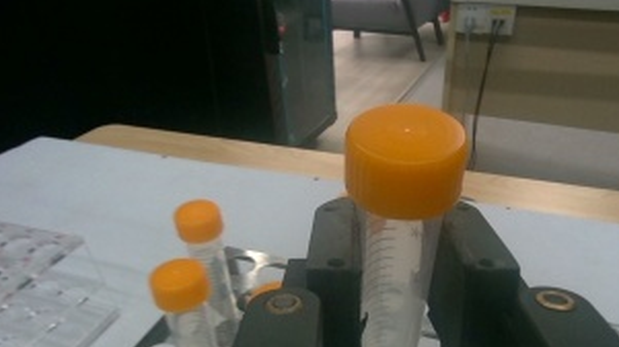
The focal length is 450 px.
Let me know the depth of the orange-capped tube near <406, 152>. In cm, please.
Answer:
About 6.7 cm.
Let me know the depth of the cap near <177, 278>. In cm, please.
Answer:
About 16.6 cm.
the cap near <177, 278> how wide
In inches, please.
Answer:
About 0.8 in.
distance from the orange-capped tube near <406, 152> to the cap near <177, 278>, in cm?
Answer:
About 12.7 cm.
